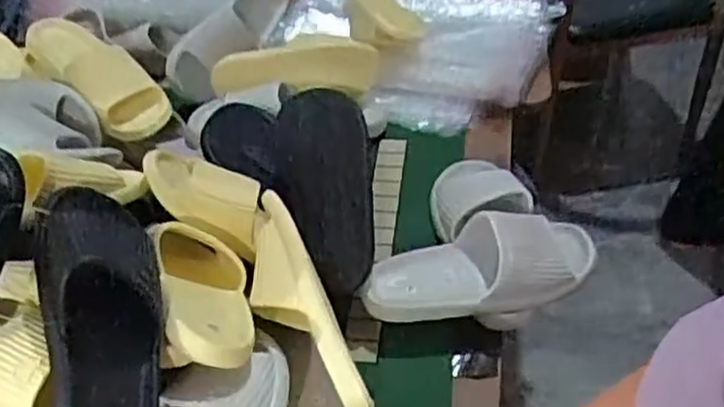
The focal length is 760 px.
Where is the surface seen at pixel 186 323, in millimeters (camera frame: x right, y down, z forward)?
(-158, 108, 670)

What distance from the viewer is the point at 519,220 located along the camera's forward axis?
35.50 inches

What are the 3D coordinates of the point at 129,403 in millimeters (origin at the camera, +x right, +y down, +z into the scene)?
(-192, 165, 608)

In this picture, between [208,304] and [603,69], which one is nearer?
[208,304]

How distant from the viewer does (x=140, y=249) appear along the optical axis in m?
0.682

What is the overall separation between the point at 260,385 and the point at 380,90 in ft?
2.026

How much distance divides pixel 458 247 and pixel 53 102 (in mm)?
545

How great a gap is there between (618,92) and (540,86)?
1291mm

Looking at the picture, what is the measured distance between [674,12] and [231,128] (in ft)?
5.246

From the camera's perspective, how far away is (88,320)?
1.991 feet

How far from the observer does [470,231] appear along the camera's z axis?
0.884 m

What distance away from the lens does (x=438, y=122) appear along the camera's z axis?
1133 mm

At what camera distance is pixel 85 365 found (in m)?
0.597

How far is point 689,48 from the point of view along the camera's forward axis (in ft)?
7.907

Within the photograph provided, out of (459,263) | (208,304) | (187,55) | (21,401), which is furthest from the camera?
(187,55)

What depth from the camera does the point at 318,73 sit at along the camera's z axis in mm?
1163

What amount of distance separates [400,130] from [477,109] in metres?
0.122

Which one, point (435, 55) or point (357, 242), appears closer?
point (357, 242)

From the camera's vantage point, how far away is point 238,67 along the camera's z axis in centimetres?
112.9

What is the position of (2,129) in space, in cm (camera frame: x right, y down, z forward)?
(-43.5, -8.9, 89.5)

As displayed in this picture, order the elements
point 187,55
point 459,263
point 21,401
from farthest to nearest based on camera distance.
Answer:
point 187,55
point 459,263
point 21,401

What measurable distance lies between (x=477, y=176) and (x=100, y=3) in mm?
673

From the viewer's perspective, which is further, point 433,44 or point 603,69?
point 603,69
